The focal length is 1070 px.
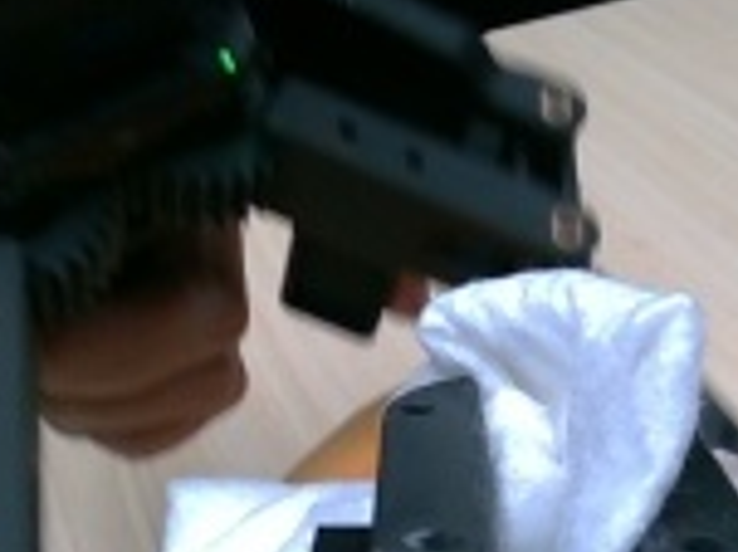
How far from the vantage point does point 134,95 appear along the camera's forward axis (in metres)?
0.144

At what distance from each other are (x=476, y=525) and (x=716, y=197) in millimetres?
374

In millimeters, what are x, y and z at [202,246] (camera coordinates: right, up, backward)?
(-29, 5, -188)

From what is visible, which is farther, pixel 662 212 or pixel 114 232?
pixel 662 212

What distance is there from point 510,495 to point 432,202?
0.214ft

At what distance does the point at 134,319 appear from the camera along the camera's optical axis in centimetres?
18.2

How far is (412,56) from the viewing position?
6.49 inches

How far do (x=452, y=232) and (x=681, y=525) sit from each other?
0.078 meters

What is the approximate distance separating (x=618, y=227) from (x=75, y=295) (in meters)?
0.298

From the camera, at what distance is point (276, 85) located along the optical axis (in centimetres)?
15.8

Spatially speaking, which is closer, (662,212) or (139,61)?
(139,61)

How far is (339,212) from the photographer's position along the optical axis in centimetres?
15.4

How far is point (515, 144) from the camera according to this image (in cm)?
16.5

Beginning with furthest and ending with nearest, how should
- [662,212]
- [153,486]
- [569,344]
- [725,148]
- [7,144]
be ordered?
[725,148] → [662,212] → [153,486] → [7,144] → [569,344]

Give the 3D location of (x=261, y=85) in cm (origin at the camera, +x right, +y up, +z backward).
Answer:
(-1.5, 2.7, -15.5)

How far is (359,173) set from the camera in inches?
5.87

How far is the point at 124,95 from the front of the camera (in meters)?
0.144

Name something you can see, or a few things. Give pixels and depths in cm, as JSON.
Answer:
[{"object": "white wipe", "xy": [584, 539], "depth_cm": 8.0}]
